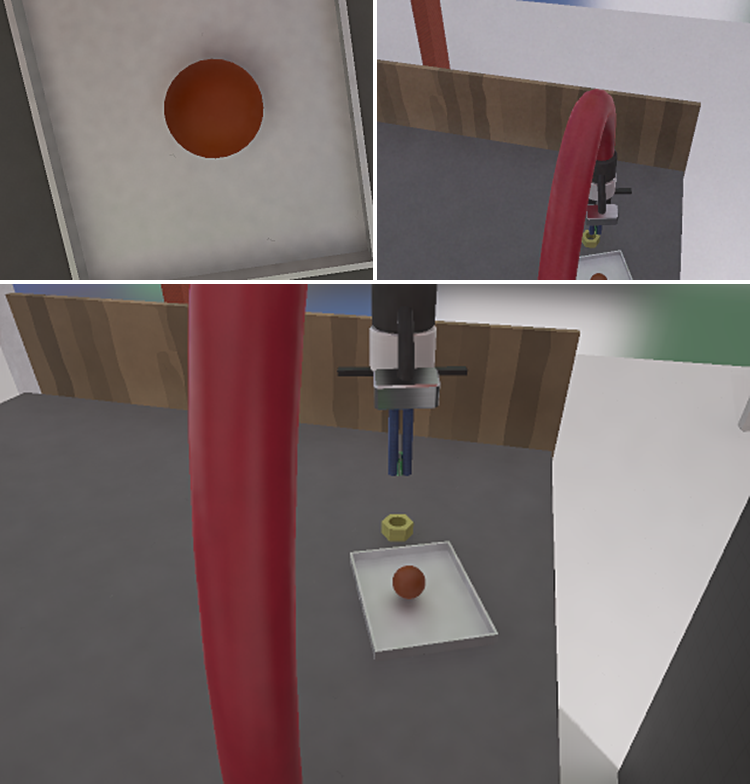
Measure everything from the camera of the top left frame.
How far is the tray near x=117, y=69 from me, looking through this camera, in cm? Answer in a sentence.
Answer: Seen from the camera, the tray near x=117, y=69 lies at a depth of 26.1cm.
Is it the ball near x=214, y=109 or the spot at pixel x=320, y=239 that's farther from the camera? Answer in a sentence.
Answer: Between the ball near x=214, y=109 and the spot at pixel x=320, y=239, the one lying at greater depth is the spot at pixel x=320, y=239.
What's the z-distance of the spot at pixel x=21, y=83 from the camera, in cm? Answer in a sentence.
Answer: Seen from the camera, the spot at pixel x=21, y=83 lies at a depth of 27.1cm.
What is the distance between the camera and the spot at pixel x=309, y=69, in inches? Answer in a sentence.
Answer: From the viewpoint of this photo, the spot at pixel x=309, y=69 is 9.9in away.
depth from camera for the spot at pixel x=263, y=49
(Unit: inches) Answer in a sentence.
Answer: In camera coordinates, the spot at pixel x=263, y=49 has a depth of 9.9in.
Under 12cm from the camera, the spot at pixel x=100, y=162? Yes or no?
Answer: No.
